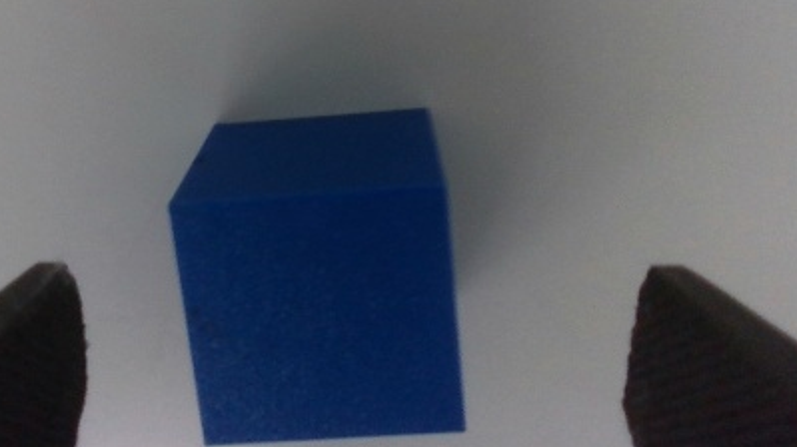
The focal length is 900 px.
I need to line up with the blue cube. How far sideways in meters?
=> Relative to the jaws, the side-to-side position of the blue cube is 0.005 m left.
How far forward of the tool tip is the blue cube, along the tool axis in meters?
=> Projected onto the approach axis, the distance from the fingertips to the blue cube comes to 0.040 m.
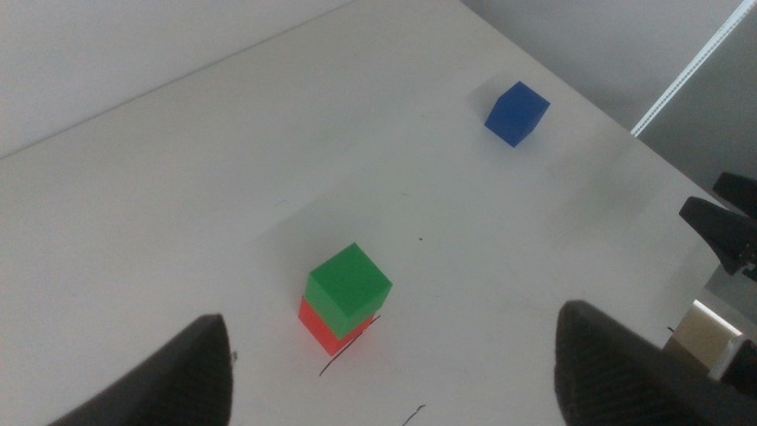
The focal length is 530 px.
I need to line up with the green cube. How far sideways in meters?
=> Relative to the jaws, the side-to-side position of the green cube is 0.029 m left.
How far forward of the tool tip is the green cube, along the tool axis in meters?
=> Projected onto the approach axis, the distance from the fingertips to the green cube comes to 0.287 m.
